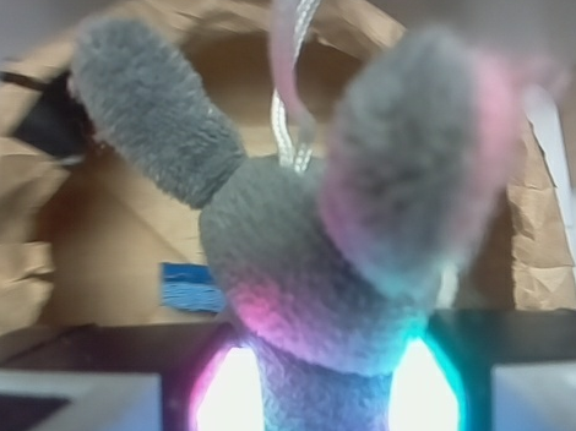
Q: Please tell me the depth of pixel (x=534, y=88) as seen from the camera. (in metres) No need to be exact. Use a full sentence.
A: Pixel (x=534, y=88) has a depth from the camera of 0.26 metres.
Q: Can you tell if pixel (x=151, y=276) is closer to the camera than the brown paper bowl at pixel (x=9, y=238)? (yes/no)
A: no
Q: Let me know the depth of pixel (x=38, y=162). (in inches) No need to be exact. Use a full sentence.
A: The estimated depth of pixel (x=38, y=162) from the camera is 6 inches.
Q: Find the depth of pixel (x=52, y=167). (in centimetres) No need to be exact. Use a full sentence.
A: In this image, the depth of pixel (x=52, y=167) is roughly 14 centimetres.
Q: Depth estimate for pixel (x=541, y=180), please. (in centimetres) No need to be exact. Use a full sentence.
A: Pixel (x=541, y=180) lies at roughly 14 centimetres from the camera.
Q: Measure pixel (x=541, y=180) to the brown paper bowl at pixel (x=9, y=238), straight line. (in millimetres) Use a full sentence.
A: The estimated distance from the brown paper bowl at pixel (x=9, y=238) to pixel (x=541, y=180) is 195 millimetres.
